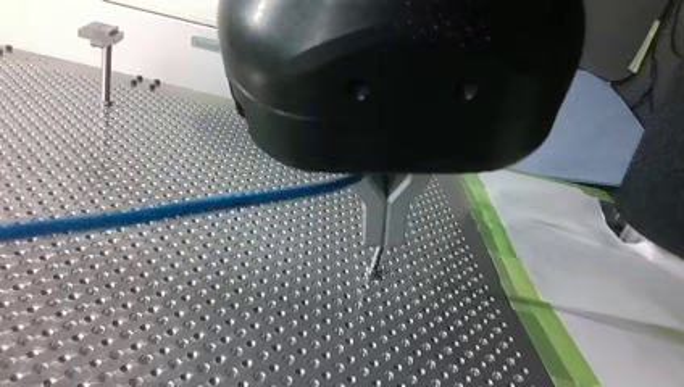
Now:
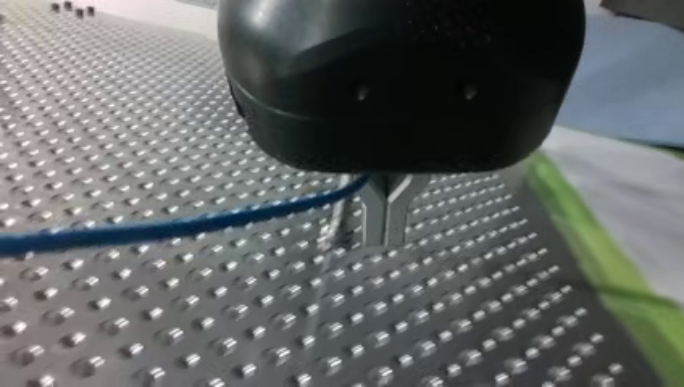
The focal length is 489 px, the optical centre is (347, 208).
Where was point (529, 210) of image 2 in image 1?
[475, 247]
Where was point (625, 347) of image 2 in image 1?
[517, 329]
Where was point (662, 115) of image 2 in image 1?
[578, 157]
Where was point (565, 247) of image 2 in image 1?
[495, 271]
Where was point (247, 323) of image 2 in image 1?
[341, 320]
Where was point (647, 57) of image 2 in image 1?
[573, 105]
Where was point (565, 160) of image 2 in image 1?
[501, 204]
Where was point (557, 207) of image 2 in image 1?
[492, 244]
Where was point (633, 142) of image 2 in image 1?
[554, 180]
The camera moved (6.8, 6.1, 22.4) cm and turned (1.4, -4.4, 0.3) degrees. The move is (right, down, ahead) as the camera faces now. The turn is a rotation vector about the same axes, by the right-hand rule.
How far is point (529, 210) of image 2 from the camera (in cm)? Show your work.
Match in image 1: (475, 247)
Lens distortion: small
Without the rotation = (475, 247) rotated by (-1.4, 4.4, -0.3) degrees = (517, 259)
Parallax in y = 259 - 210 = 49 px
Pixels from centre = 259 - 208 = 51 px
Depth = (focal length · move down - pixels from centre · move ahead) / parallax = (489 · 6.1 - 51 · 22.4) / 49 = (2982.9 - 1142.4) / 49 = 1840.5 / 49 = 37.6 cm
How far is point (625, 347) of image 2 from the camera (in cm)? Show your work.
Match in image 1: (517, 329)
Lens distortion: small
Without the rotation = (517, 329) rotated by (-1.4, 4.4, -0.3) degrees = (562, 345)
Parallax in x = 562 - 625 = -63 px
Pixels from centre = 562 - 347 = 215 px
Depth = (focal length · move right - pixels from centre · move ahead) / parallax = (489 · 6.8 - 215 · 22.4) / (-63) = (3325.2 - 4816) / (-63) = -1490.8 / (-63) = 23.7 cm
